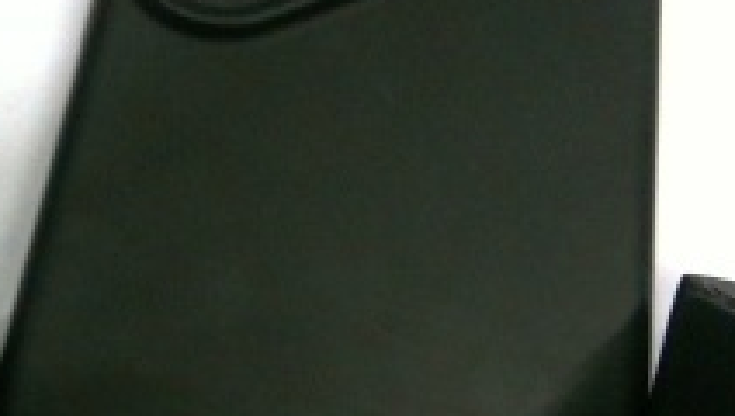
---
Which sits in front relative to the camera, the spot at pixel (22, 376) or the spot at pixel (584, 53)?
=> Should be the spot at pixel (22, 376).
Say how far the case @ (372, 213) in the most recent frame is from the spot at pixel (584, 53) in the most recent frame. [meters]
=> Straight line: 0.034 m.
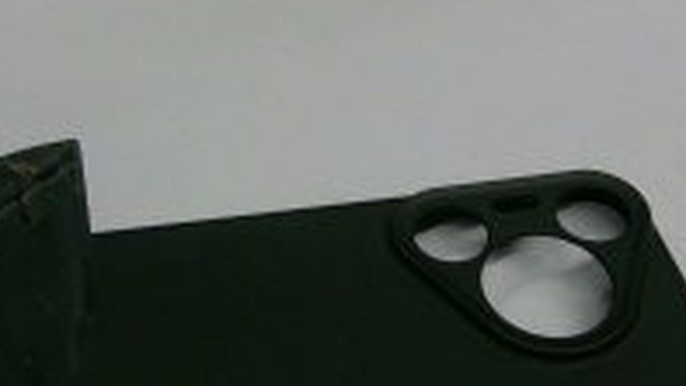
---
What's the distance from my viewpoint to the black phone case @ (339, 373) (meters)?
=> 0.157 m or so.
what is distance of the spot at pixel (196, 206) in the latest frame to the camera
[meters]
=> Roughly 0.206 m.
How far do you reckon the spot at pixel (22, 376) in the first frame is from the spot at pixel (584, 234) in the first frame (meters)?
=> About 0.066 m.
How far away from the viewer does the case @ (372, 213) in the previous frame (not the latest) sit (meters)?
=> Approximately 0.088 m.
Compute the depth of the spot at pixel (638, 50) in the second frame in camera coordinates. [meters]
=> It's about 0.249 m away.
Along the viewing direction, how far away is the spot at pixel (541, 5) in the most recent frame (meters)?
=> I'd estimate 0.271 m.
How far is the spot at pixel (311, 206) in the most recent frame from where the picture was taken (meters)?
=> 0.190 m.
